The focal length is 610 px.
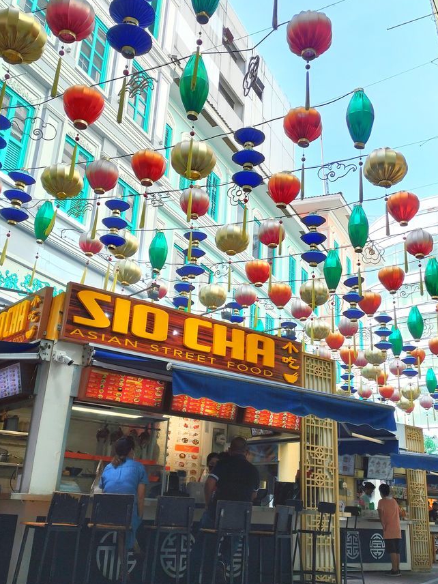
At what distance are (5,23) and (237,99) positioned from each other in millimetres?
20237

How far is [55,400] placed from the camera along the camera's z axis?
7.41 m

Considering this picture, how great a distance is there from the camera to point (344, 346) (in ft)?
82.7

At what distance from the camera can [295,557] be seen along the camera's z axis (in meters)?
9.11

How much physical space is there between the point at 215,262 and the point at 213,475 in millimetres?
14506

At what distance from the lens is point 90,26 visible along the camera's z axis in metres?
6.89

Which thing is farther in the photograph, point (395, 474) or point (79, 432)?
point (395, 474)

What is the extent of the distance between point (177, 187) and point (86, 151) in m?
4.79

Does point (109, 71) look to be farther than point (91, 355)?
Yes

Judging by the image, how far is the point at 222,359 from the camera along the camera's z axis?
9.26 meters

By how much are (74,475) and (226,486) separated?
11.9 ft

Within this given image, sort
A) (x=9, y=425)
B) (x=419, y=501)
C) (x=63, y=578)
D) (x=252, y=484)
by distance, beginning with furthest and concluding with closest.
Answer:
(x=419, y=501), (x=9, y=425), (x=252, y=484), (x=63, y=578)

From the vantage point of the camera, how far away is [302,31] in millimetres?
6634

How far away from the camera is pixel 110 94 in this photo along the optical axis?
16393mm

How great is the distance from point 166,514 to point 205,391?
1.42 metres

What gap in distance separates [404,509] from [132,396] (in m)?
10.9

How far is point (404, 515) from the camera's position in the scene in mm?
14997

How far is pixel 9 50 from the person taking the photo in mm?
6533

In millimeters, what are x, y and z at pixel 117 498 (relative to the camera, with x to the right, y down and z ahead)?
(-1067, 2178, 6640)

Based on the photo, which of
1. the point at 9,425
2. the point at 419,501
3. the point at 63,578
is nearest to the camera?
the point at 63,578

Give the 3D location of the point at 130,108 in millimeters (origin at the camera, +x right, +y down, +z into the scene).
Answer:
(-2627, -5482, 17892)

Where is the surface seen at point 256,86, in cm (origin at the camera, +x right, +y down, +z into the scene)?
(161, -871, 2521)
